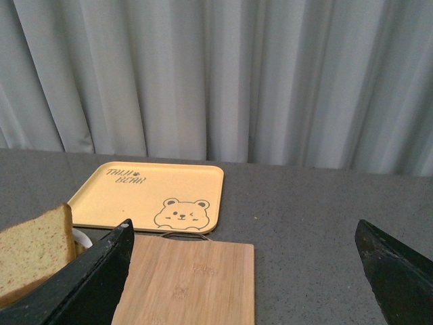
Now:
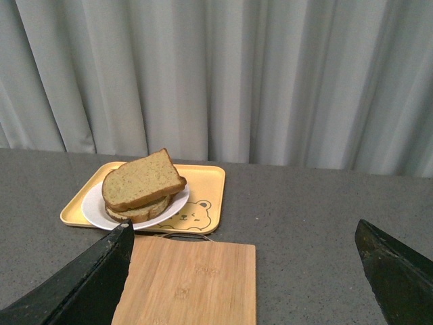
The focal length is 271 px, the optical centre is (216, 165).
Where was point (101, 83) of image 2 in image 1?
[100, 83]
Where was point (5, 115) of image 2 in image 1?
[3, 115]
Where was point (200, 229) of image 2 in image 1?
[198, 228]
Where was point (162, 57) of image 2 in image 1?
[160, 57]
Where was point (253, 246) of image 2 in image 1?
[251, 246]
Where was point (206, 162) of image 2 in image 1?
[205, 161]
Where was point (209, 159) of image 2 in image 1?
[208, 159]
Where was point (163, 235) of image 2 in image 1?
[161, 235]
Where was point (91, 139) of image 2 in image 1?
[90, 139]
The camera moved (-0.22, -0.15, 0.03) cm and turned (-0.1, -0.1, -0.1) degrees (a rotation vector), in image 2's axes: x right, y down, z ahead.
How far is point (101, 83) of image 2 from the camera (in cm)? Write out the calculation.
Match in image 1: (100, 83)
Lens distortion: small
With the camera's turn undone = (100, 83) rotated by (0.1, 0.1, 0.1) degrees = (101, 82)
Parallax in y = 82 - 83 = -1 px, too small to triangulate
Depth by eye ≈ 61.4 cm
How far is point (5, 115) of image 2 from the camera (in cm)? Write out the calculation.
Match in image 1: (3, 115)
Lens distortion: small
With the camera's turn undone = (3, 115) rotated by (0.1, 0.1, 0.1) degrees = (4, 114)
Parallax in x = 4 - 5 = -1 px, too small to triangulate
Depth by eye ≈ 72.0 cm
